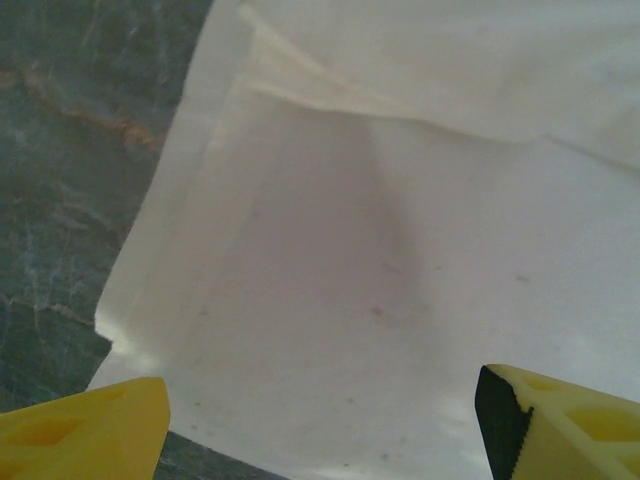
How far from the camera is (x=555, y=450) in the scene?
6.4 cm

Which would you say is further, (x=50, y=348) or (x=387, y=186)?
(x=50, y=348)

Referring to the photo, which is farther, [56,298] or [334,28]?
[56,298]

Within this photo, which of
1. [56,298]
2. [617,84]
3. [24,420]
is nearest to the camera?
[24,420]

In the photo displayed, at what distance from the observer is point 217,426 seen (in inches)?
6.06

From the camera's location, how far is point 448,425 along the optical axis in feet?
0.485

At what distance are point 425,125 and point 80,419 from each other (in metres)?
0.113

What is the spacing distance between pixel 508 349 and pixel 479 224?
0.048 m

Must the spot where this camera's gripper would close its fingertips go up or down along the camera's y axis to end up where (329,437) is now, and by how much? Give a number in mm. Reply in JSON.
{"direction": "down", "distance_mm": 42}

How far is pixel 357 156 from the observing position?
124 mm

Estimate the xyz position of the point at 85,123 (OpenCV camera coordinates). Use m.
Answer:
(-0.074, -0.038, 0.125)

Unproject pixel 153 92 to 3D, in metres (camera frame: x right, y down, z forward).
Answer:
(-0.050, -0.046, 0.122)

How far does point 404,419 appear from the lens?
0.486 ft

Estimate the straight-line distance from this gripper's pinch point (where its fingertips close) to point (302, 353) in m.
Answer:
0.050

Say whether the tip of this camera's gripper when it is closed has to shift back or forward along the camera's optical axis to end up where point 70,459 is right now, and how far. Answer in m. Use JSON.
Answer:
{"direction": "back", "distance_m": 0.033}

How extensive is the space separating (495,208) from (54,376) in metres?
0.174

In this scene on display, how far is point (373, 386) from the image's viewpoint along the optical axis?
145 mm

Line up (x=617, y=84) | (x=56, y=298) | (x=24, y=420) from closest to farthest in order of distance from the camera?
(x=24, y=420) < (x=617, y=84) < (x=56, y=298)

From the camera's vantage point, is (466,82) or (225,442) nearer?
(466,82)

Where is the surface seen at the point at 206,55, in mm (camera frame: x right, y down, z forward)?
(-33, -56, 118)

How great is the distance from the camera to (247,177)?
127 millimetres

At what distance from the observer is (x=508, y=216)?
0.126 m

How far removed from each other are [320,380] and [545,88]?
0.121m

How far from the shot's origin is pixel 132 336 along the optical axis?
14.5cm

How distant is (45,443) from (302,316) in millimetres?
82

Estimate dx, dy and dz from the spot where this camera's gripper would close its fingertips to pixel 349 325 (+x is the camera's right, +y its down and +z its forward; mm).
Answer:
(11, -5, 46)

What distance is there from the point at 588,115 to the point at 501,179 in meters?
0.030
